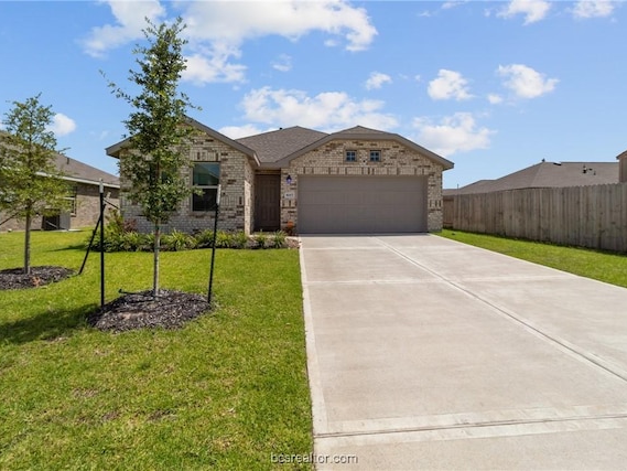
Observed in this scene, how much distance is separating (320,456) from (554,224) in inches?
561

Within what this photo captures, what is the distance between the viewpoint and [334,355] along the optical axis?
4.06m

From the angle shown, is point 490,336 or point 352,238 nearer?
point 490,336

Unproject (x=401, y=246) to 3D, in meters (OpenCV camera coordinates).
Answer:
(2.87, 0.36, 12.32)

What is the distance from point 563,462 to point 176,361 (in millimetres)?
3292

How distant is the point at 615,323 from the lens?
16.2 feet

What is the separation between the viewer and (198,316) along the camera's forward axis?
517cm

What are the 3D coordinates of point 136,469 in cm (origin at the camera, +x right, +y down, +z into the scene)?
(-108, 142, 231)

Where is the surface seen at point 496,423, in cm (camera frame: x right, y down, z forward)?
(137, 140, 283)

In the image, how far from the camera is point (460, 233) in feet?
58.6

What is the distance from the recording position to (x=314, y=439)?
263cm

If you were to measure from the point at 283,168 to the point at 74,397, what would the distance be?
1397cm

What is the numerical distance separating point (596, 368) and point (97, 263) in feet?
31.9

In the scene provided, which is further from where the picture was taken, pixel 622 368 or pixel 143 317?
pixel 143 317

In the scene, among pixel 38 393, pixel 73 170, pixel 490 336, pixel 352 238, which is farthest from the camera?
pixel 73 170

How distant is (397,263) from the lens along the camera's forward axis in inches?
371

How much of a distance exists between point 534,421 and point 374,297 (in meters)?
3.61

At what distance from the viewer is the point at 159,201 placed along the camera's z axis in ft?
17.3

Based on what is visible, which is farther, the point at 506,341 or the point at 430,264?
the point at 430,264

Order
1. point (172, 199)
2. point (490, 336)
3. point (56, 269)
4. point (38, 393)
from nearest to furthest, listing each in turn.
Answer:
1. point (38, 393)
2. point (490, 336)
3. point (172, 199)
4. point (56, 269)

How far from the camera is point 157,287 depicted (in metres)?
5.62

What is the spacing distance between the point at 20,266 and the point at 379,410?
941cm

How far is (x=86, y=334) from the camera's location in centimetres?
455
